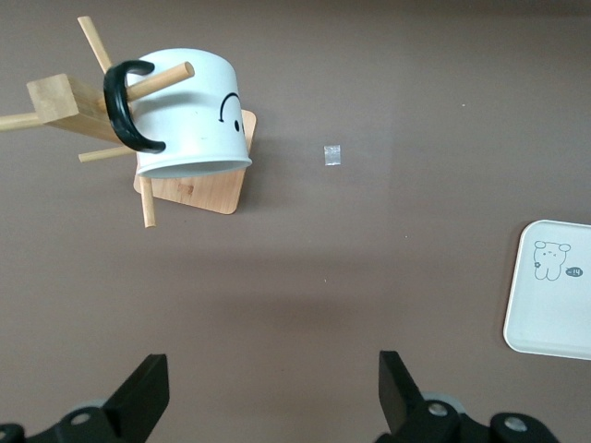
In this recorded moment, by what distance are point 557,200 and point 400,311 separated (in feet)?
1.005

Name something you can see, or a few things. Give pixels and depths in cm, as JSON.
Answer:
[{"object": "small scrap", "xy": [332, 155], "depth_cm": 55.7}]

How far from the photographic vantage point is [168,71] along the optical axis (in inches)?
8.88

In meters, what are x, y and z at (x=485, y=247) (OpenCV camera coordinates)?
(0.300, 0.036, 0.572)

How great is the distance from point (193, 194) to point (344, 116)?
262 mm

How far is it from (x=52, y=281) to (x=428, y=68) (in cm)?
68.2

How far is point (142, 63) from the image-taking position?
0.250 m

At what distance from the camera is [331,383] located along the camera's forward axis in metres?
0.589

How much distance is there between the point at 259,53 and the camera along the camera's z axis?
21.34 inches

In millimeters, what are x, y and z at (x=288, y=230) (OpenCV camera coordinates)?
(-16, 8, 566)

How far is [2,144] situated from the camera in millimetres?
549

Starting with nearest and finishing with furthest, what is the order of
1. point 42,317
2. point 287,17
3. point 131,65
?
point 131,65, point 287,17, point 42,317

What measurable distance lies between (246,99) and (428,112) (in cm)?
28.2

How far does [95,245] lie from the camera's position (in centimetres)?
56.5

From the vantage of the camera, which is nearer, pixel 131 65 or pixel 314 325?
pixel 131 65

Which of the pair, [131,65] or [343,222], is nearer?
[131,65]

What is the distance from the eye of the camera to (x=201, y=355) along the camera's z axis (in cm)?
58.3

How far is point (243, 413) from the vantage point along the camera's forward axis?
0.592 meters
